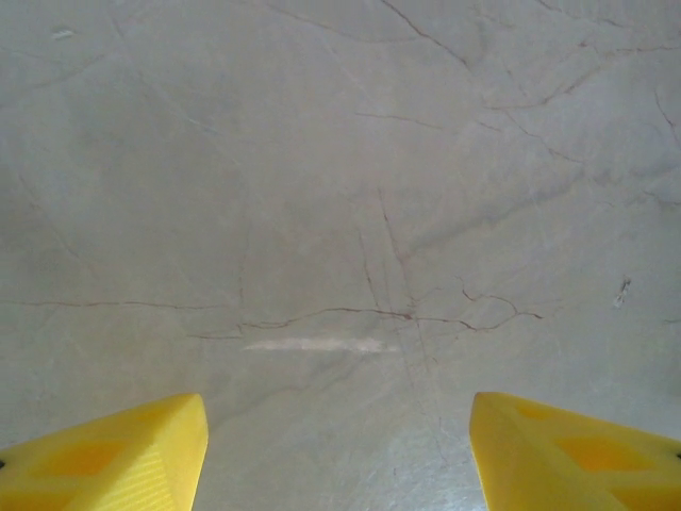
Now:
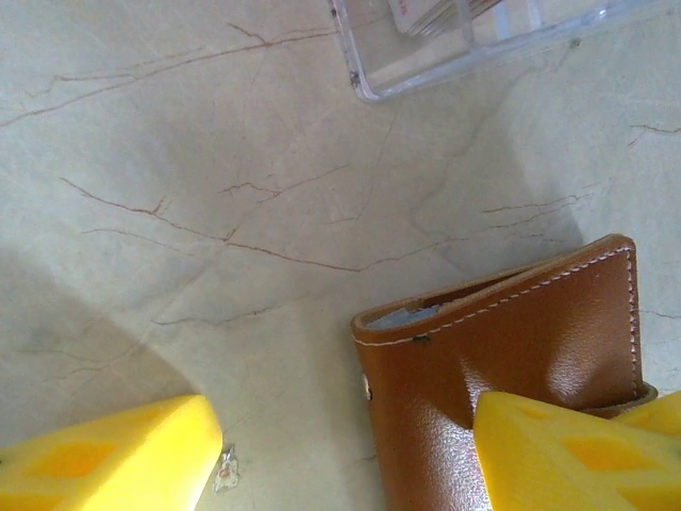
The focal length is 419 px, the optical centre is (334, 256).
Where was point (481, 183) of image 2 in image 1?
out of view
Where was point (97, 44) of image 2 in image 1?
out of view
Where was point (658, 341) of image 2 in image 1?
out of view
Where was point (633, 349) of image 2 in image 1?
out of view
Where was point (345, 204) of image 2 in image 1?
out of view
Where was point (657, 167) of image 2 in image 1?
out of view
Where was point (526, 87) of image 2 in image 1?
out of view
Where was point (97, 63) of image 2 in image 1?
out of view
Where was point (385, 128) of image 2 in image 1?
out of view
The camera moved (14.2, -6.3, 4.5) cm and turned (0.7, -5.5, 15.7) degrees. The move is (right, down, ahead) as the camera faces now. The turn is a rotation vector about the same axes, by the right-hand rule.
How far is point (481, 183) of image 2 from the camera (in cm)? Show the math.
Match in image 1: out of view, so can't triangulate
Depth by eye: about 10.3 cm
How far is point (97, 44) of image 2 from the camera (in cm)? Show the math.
Match in image 1: out of view, so can't triangulate
Depth by eye: about 7.3 cm
